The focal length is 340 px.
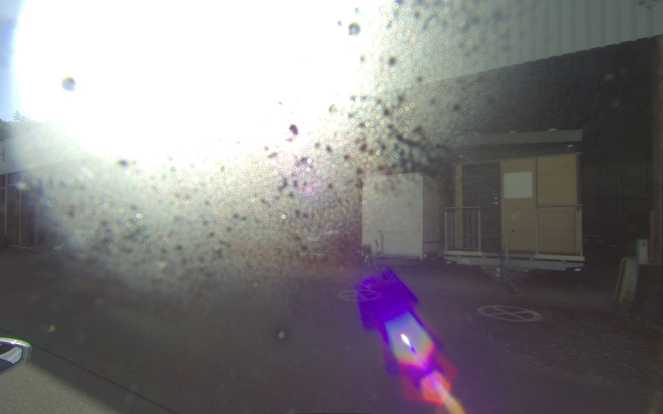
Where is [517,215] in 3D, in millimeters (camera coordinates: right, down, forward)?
(4117, 45, 7521)

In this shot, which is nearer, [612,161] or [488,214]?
[488,214]

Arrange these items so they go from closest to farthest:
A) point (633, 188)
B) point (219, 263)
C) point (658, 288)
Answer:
1. point (658, 288)
2. point (219, 263)
3. point (633, 188)

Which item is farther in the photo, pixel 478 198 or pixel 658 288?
pixel 478 198

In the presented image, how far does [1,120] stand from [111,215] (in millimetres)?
44208

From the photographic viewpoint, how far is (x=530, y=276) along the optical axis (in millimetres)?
6319

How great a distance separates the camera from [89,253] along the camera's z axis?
1315 centimetres

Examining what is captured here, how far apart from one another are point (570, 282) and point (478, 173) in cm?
300

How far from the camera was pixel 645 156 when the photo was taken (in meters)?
15.6

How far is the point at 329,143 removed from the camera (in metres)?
16.1

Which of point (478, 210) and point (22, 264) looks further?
point (22, 264)

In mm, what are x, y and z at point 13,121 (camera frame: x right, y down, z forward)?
(-46386, -12873, 49354)

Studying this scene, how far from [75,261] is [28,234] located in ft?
27.6

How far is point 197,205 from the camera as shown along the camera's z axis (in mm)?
12634

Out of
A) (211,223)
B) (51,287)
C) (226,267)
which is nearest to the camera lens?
(51,287)

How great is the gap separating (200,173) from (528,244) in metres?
22.6

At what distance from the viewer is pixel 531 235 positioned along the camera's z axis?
7.38 meters

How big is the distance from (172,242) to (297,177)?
13.1 metres

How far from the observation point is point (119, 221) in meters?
14.8

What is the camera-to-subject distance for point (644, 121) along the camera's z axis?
12.0m

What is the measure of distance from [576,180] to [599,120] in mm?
5997

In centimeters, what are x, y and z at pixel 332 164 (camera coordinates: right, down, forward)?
(1, -281, 2036)

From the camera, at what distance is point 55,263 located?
11048 millimetres
